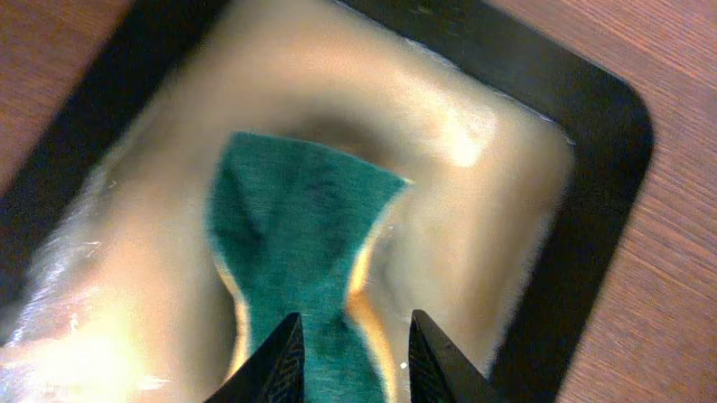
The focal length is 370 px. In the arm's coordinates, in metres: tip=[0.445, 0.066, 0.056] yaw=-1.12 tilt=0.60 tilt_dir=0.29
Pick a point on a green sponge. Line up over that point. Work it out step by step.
Green sponge: pixel (297, 225)
Going straight down, the gripper lands at: (346, 312)
Gap right in the image ~ -0.018 m
Gap up in the image ~ 0.030 m
Image right, in the arm's axes = (cos(yaw), sin(yaw)) = (cos(-1.12), sin(-1.12)) = (0.436, -0.900)
Image up, in the arm's axes = (-sin(yaw), cos(yaw)) = (0.900, 0.436)
Move = gap right * image right + gap up * image up = -0.018 * (0.436, -0.900) + 0.030 * (0.900, 0.436) = (0.019, 0.029) m
Goal = tip + move = (0.445, 0.066) + (0.019, 0.029) = (0.464, 0.095) m
Length of the move = sqrt(0.019**2 + 0.029**2) = 0.035 m
Lined up already (within 0.02 m)? 0.035 >= 0.02, so no
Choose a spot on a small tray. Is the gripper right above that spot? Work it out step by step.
Small tray: pixel (605, 168)
Going straight down, the gripper lands at: (346, 312)
Gap right in the image ~ 0.108 m
Gap up in the image ~ 0.056 m
Image right, in the arm's axes = (cos(yaw), sin(yaw)) = (cos(-1.12), sin(-1.12)) = (0.436, -0.900)
Image up, in the arm's axes = (-sin(yaw), cos(yaw)) = (0.900, 0.436)
Move = gap right * image right + gap up * image up = 0.108 * (0.436, -0.900) + 0.056 * (0.900, 0.436) = (0.097, -0.073) m
Goal = tip + move = (0.445, 0.066) + (0.097, -0.073) = (0.542, -0.007) m
Length of the move = sqrt(0.097**2 + (-0.073)**2) = 0.121 m
Lined up (within 0.02 m)? 0.121 >= 0.02, so no
